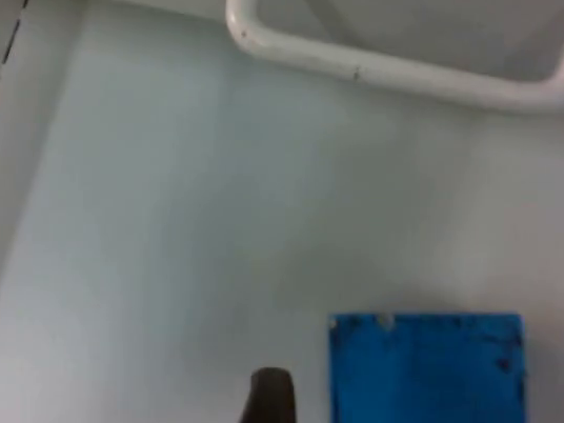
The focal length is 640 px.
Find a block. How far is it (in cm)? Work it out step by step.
Position in the image: (428, 393)
Opposite edges: (330, 395), (524, 395)
Apparent span = 524 - 330 = 194 px
Physical span ≈ 4.9 cm
Distance = focal length × physical span / apparent span = 640 × 4.9 / 194 = 16.2 cm
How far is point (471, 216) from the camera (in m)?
0.24
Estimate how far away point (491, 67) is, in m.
0.15
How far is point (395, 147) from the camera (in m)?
0.24
